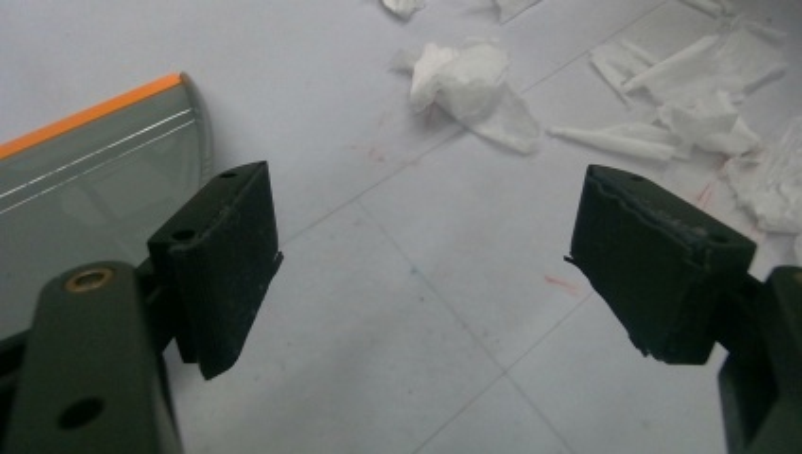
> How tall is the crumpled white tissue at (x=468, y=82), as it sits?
In this pose, the height of the crumpled white tissue at (x=468, y=82) is 1.0 inches.
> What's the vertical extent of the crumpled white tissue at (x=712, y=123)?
As it sits, the crumpled white tissue at (x=712, y=123) is 0.8 inches tall.
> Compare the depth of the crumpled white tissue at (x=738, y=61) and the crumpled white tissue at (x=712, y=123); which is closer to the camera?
Comparing the crumpled white tissue at (x=738, y=61) with the crumpled white tissue at (x=712, y=123), the nearer to the camera is the crumpled white tissue at (x=712, y=123).
